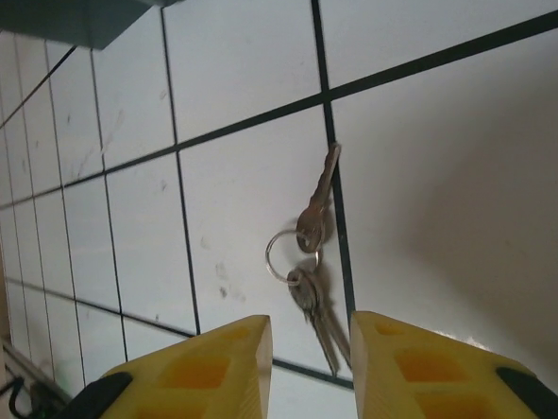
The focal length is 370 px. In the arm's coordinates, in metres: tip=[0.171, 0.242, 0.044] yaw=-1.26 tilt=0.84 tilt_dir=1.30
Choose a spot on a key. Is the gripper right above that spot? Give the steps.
Key: at (312, 220)
Going straight down, the gripper lands at: (384, 299)
Gap right in the image ~ -0.027 m
Gap up in the image ~ 0.024 m
Image right, in the arm's axes = (cos(yaw), sin(yaw)) = (cos(-1.26), sin(-1.26)) = (0.306, -0.952)
Image up, in the arm's axes = (-sin(yaw), cos(yaw)) = (0.952, 0.306)
Move = gap right * image right + gap up * image up = -0.027 * (0.306, -0.952) + 0.024 * (0.952, 0.306) = (0.015, 0.033) m
New position = tip + move = (0.171, 0.242) + (0.015, 0.033) = (0.186, 0.275) m
Length of the move = sqrt(0.015**2 + 0.033**2) = 0.036 m
Lined up (within 0.02 m)? 0.036 >= 0.02, so no
